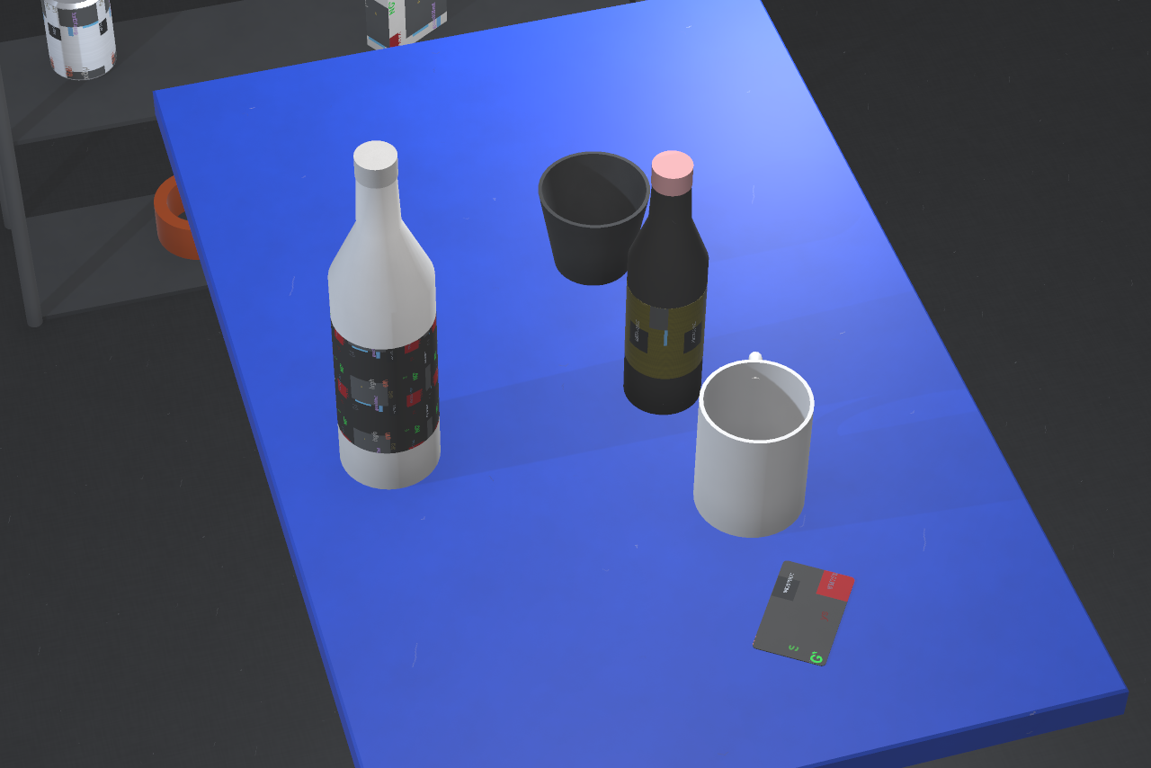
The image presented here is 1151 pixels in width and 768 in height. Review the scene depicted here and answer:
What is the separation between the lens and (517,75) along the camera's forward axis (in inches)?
101.35

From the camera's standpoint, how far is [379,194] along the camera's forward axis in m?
2.064

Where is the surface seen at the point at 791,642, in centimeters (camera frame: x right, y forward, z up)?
(15.4, 215.2, -18.4)

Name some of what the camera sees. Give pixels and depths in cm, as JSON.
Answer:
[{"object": "bottle", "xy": [666, 296], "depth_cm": 221.1}]

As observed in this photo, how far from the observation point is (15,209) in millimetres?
3350

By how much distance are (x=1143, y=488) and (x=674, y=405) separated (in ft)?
3.863

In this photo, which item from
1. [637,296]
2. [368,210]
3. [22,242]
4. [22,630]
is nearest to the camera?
[368,210]

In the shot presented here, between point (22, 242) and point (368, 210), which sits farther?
point (22, 242)

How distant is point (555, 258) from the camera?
7.877 feet

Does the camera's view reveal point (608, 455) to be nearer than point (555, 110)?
Yes

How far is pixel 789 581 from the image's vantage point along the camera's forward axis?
2.191 metres

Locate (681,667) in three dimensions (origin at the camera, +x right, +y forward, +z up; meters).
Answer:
(0.075, 2.137, -0.201)

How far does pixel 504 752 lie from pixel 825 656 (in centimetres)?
24.2

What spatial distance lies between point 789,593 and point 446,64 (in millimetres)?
641

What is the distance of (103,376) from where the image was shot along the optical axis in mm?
3433

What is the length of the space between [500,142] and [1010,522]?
56.5 centimetres

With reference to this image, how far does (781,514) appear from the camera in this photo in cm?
221.1

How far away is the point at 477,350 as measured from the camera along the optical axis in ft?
7.707
